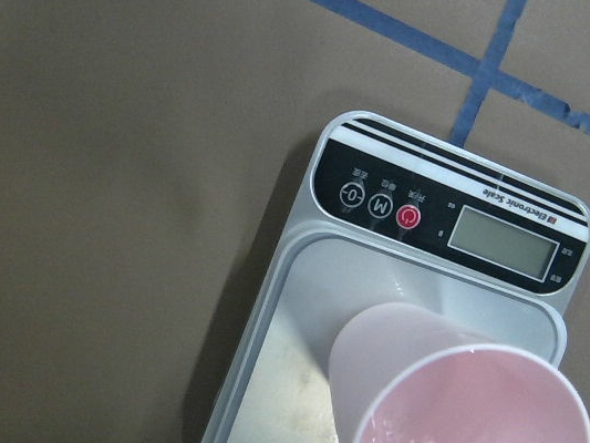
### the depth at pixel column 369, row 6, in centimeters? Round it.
24

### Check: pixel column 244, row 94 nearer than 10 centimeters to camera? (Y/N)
N

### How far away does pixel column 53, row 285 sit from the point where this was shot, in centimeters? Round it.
25

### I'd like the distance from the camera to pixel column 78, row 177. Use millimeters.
240

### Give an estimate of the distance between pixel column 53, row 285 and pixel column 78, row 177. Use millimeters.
52

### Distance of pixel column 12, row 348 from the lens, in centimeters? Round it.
25

